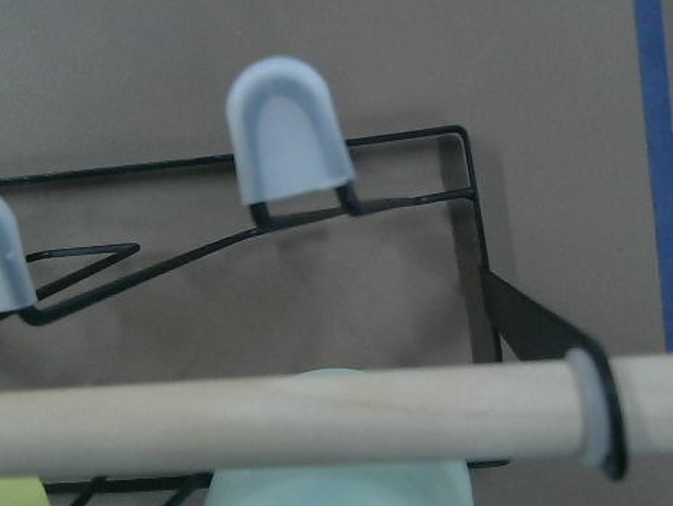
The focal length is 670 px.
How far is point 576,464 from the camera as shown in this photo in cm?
26.9

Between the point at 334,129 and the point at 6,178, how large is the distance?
220 mm

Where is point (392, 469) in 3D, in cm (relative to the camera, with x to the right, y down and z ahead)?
(1.1, 4.1, 13.1)

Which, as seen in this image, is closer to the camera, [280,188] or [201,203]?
[280,188]

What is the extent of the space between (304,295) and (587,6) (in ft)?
0.525

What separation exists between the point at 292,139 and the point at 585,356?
6.0cm

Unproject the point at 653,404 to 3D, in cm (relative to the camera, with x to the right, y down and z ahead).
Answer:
(4.3, 2.0, 9.3)

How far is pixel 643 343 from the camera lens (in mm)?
264

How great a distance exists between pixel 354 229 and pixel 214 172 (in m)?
0.063

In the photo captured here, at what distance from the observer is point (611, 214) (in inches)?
10.37

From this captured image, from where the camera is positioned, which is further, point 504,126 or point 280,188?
point 504,126

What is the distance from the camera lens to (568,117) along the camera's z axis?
26.3cm

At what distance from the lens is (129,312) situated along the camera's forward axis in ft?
0.927

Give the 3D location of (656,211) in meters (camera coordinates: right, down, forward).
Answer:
(0.124, -0.016, 0.262)

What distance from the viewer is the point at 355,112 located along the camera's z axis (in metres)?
0.271

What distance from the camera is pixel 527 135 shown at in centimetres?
26.5

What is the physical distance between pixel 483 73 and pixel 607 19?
0.051 metres

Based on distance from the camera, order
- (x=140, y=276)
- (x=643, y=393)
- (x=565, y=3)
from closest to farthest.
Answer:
1. (x=643, y=393)
2. (x=565, y=3)
3. (x=140, y=276)

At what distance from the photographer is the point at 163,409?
0.338 ft

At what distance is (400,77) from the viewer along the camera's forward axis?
0.883 ft

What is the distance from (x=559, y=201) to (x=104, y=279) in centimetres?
19.0

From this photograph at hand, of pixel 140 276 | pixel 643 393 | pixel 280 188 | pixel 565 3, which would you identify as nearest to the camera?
pixel 643 393

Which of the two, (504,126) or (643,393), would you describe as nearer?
(643,393)
